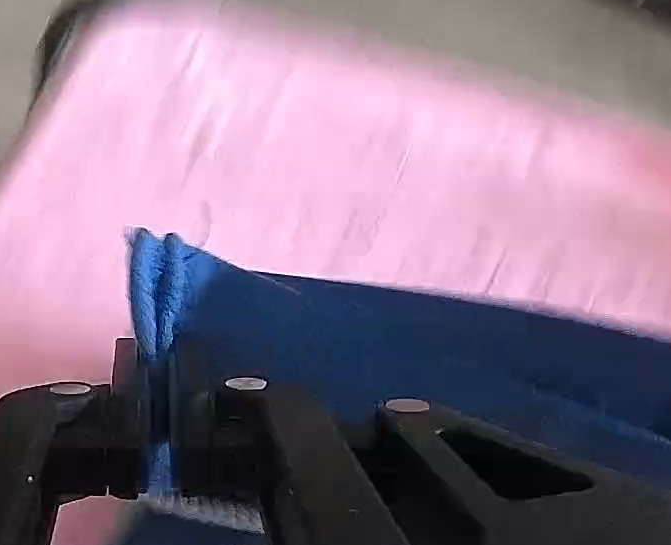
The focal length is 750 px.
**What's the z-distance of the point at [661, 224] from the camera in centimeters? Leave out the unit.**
53.3

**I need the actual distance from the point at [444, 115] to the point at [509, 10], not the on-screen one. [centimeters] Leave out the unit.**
144.3

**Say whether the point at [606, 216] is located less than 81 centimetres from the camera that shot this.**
yep

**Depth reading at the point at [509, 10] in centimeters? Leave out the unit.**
181.4

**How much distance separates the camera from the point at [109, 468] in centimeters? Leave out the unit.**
9.5

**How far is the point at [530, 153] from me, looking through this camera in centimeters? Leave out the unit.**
53.8

